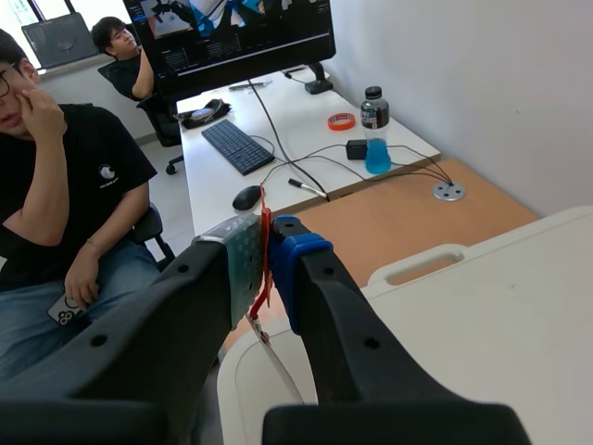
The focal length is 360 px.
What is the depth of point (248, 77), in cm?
123.5
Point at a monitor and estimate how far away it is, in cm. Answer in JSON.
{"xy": [205, 45], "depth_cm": 114.9}
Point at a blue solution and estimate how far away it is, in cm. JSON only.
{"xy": [377, 161], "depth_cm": 96.7}
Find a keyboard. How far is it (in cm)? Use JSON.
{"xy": [247, 157], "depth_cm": 114.5}
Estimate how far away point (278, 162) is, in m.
1.11
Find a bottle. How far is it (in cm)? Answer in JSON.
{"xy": [375, 107], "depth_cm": 85.3}
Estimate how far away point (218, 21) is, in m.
1.12
